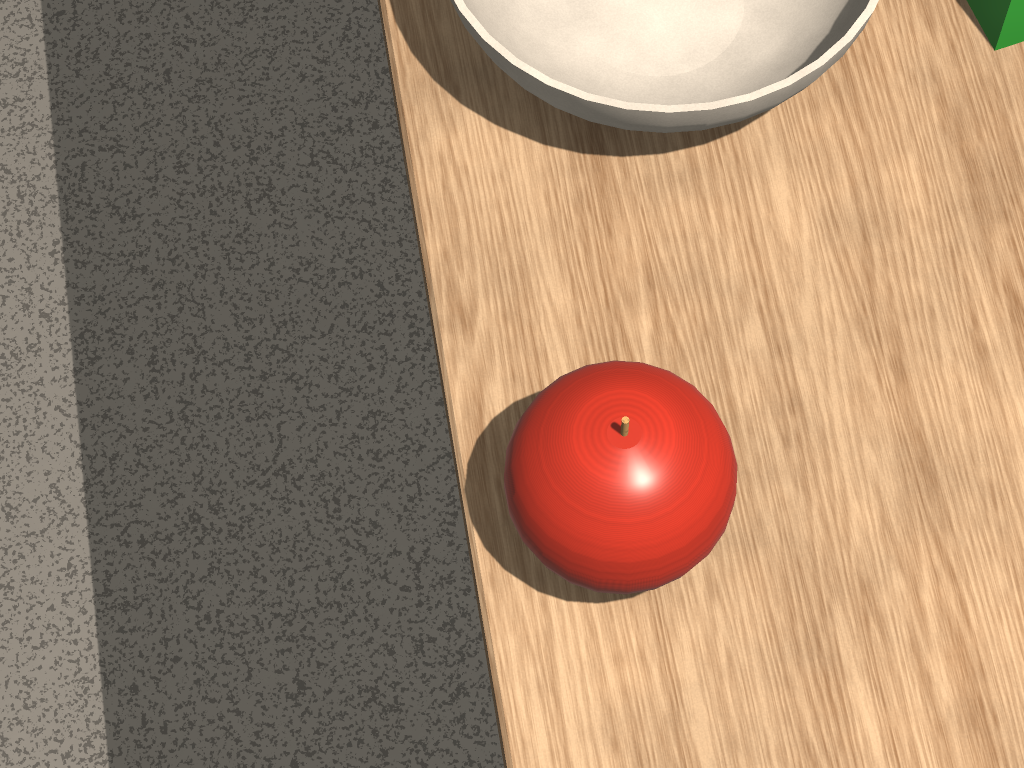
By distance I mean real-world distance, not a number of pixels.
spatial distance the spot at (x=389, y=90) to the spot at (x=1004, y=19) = 1148 millimeters
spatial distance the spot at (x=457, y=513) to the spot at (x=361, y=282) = 223 millimeters
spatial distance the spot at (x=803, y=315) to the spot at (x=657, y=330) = 55 millimeters
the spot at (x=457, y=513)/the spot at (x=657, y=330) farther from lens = the spot at (x=457, y=513)
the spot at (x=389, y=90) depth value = 1979 millimeters
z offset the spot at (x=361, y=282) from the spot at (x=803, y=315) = 1054 millimeters
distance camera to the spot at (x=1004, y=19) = 875 millimeters
